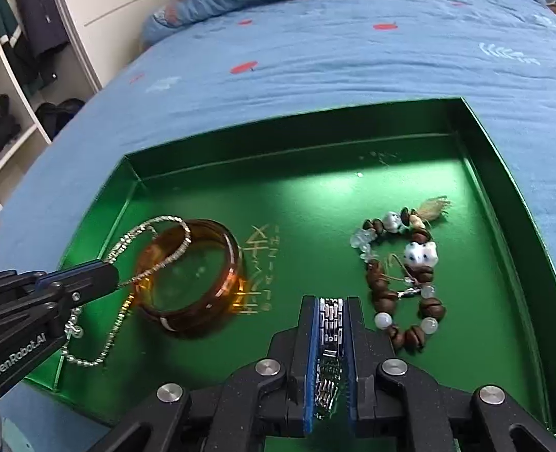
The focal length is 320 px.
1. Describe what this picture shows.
A black gripper reaches over a shiny green tray holding a brown bangle, a thin chain and a beaded bracelet, all on a blue patterned cloth, with part of another robot arm at the left.
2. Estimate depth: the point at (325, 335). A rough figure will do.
11cm.
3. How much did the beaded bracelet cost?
The photo can't tell me what the beaded bracelet cost.
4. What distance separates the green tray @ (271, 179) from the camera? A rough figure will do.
23cm.
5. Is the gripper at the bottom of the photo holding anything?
No, it doesn't appear to be holding anything.
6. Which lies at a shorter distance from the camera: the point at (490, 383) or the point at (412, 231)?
The point at (490, 383).
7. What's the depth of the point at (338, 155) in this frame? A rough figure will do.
23cm.
